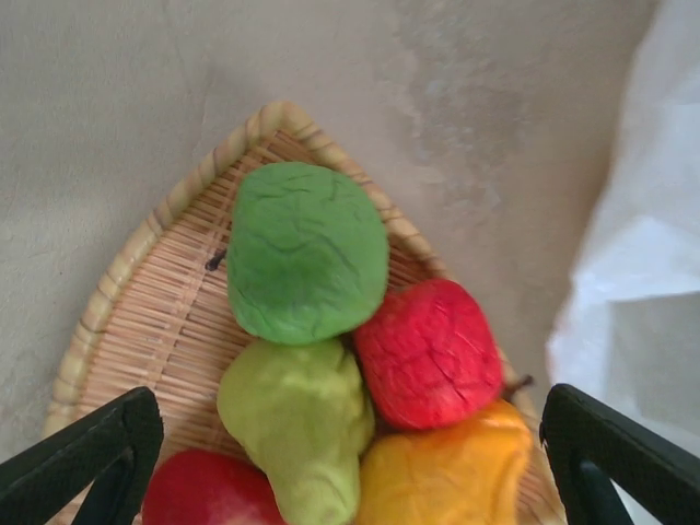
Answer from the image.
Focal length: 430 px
1. The spot at pixel 512,400 is how far from the camera?
191 mm.
2. How far off is the spot at pixel 21,328 from whoever took this picture?
188 mm.
3. need distance the spot at pixel 21,328 to the spot at pixel 212,200
103 mm.
4. I need the depth offset of the spot at pixel 212,200 relative to the spot at pixel 625,465, please.
117 mm.
5. Which of the spot at pixel 222,298 or the spot at pixel 458,272 is the shorter distance from the camera?
The spot at pixel 222,298.
6. How far does the camera sit from the spot at pixel 224,438?
200 mm.
7. If I drew a straight line from the spot at pixel 458,272 to the spot at pixel 222,298, how long would it be?
133 mm.
8. In the actual world, the spot at pixel 224,438 is how far from the spot at pixel 625,465?
174 mm.
